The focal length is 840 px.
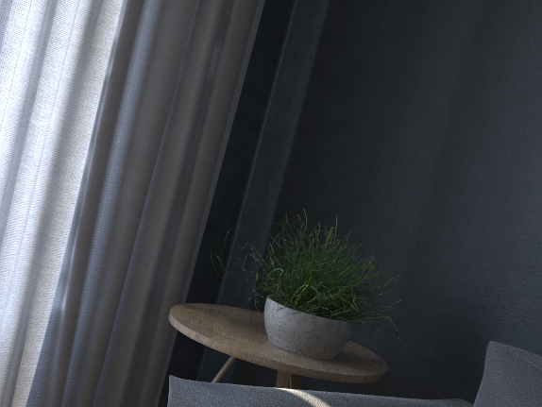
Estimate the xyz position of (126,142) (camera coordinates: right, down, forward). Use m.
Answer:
(-0.44, -0.19, 2.57)

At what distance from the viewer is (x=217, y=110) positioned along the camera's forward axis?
8.82 feet

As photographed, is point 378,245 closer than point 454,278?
No

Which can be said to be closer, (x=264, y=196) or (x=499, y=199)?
(x=499, y=199)

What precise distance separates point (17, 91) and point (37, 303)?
61cm

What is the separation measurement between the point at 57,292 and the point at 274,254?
76 cm

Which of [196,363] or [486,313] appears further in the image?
[196,363]

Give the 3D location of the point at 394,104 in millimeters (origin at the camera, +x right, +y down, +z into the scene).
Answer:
(376, -301, 2566)

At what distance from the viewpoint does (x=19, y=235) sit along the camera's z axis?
93.7 inches

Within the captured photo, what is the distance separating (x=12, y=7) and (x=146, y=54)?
0.45 m

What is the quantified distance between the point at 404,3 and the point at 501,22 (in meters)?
0.40

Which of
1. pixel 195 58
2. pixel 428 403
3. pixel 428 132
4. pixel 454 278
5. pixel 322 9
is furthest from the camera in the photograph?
pixel 322 9

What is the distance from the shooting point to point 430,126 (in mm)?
2437

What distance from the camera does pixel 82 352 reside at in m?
2.62

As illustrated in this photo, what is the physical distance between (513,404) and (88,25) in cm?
156

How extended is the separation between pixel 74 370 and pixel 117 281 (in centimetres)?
32

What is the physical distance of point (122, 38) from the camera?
245 cm

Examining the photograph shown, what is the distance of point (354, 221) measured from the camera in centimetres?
261

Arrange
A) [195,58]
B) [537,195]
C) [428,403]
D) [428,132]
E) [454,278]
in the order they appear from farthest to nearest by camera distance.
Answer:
[195,58] → [428,132] → [454,278] → [537,195] → [428,403]

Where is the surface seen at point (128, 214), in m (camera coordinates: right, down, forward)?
(-0.44, 0.04, 2.57)

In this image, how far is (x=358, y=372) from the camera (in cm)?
202

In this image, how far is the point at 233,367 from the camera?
2.95 metres

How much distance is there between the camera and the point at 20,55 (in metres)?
2.33
